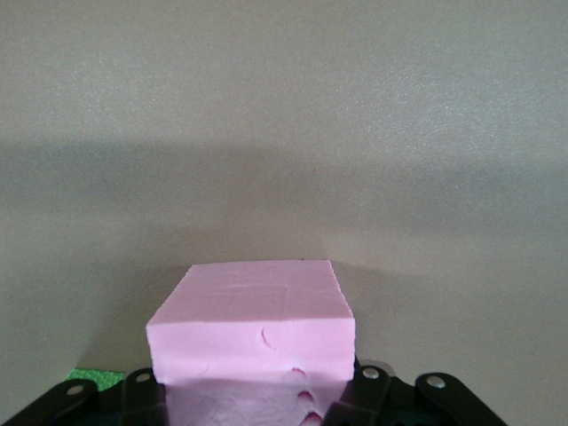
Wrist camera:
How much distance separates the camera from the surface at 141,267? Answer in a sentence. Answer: Looking through the camera, the surface at 141,267 is about 15.8 centimeters away.
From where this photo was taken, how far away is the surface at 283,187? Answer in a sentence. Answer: Relative to the camera, the surface at 283,187 sits at a depth of 15.1 centimeters.
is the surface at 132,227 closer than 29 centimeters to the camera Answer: yes
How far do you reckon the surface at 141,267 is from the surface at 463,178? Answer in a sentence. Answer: The real-world distance between the surface at 141,267 and the surface at 463,178 is approximately 15.1 centimeters.
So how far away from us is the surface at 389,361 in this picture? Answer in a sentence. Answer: From the lens, the surface at 389,361 is about 16.9 centimeters away.
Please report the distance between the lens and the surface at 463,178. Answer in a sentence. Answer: The depth at the surface at 463,178 is 15.2 centimeters.
